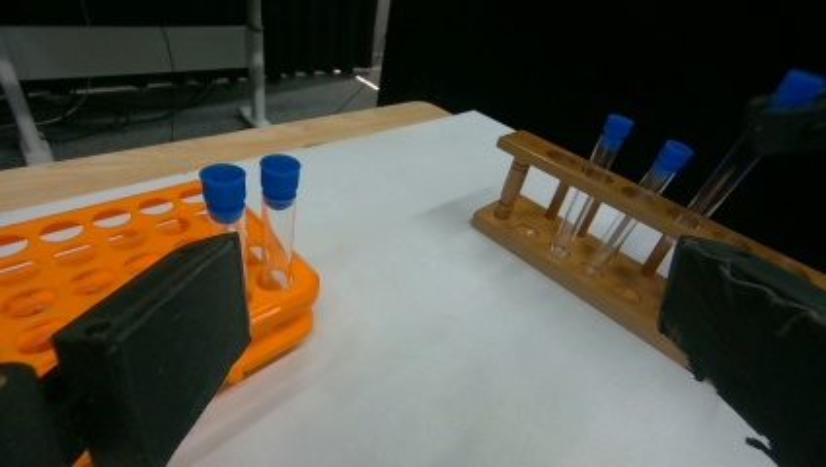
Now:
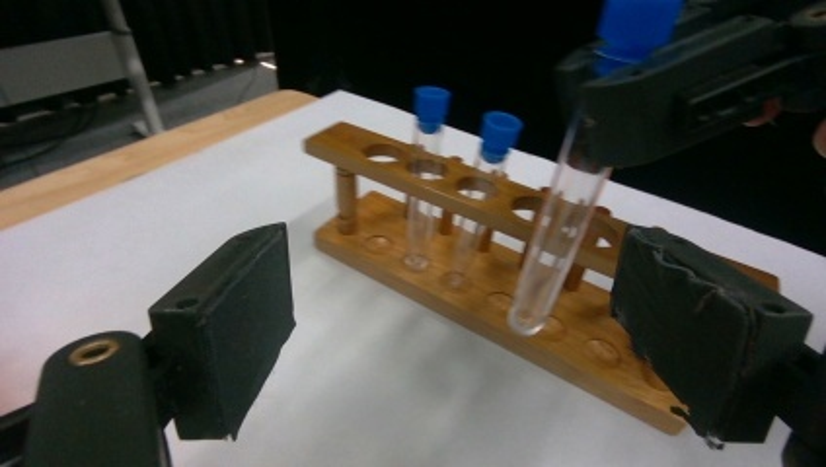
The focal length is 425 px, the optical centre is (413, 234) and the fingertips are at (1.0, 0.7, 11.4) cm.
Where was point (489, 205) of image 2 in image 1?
[651, 209]
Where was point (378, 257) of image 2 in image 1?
[527, 241]
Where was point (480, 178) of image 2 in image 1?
[638, 189]
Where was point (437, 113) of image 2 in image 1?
[620, 135]
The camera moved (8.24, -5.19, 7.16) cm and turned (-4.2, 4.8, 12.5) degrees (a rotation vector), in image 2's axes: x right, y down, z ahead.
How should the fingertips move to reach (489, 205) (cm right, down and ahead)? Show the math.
In image 1: (651, 209)
Lens distortion: small
With the camera's turn undone = (651, 209) rotated by (4.2, -4.8, -12.5) degrees = (595, 134)
Shift in x = 595 - 489 = 106 px
Pixels from centre = 595 - 413 = 182 px
Depth = (focal length * move right - pixels from centre * move ahead) / shift = (425 * 8.24 - 182 * 7.16) / 106 = (3502 - 1303.12) / 106 = 2198.88 / 106 = 20.7 cm
Right of the camera = (x - centre x) * depth / focal length = (489 - 413) * 20.7 / 425 = 3.7 cm
Down from the camera = (y - centre y) * depth / focal length = (205 - 234) * 20.7 / 425 = -1.4 cm
From the fingertips = (right, down, depth) - fingertips = (3.7, -1.4, 20.7) - (1.0, 0.7, 11.4) = (2.7, -2.1, 9.3) cm
Between the fingers? no
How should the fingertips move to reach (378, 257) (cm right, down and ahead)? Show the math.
In image 1: (527, 241)
Lens distortion: small
With the camera's turn undone = (527, 241) rotated by (4.2, -4.8, -12.5) degrees = (486, 190)
Shift in x = 486 - 378 = 108 px
Pixels from centre = 486 - 413 = 73 px
Depth = (focal length * move right - pixels from centre * move ahead) / shift = (425 * 8.24 - 73 * 7.16) / 108 = (3502 - 522.68) / 108 = 2979.32 / 108 = 27.6 cm
Right of the camera = (x - centre x) * depth / focal length = (378 - 413) * 27.6 / 425 = -2.3 cm
Down from the camera = (y - centre y) * depth / focal length = (257 - 234) * 27.6 / 425 = 1.5 cm
From the fingertips = (right, down, depth) - fingertips = (-2.3, 1.5, 27.6) - (1.0, 0.7, 11.4) = (-3.3, 0.8, 16.2) cm
Between the fingers? no
